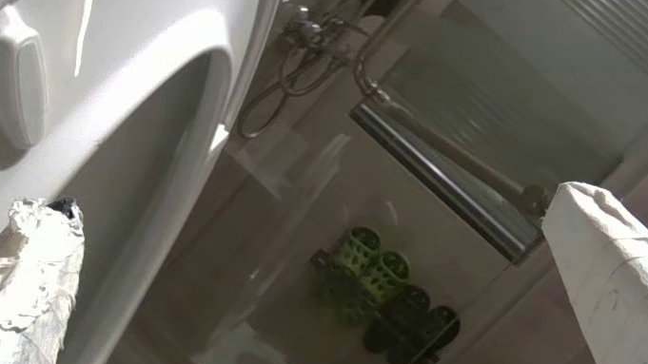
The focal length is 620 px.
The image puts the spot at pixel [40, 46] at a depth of 147 mm.
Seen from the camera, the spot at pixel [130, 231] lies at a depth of 361 mm.
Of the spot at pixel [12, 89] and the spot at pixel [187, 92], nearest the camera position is the spot at pixel [12, 89].
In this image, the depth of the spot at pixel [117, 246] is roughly 367 mm.
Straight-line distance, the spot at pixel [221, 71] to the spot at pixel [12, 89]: 144 mm.
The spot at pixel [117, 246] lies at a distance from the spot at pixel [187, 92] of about 121 mm.
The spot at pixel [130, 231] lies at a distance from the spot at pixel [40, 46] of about 228 mm.
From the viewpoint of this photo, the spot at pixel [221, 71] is 285 mm away.
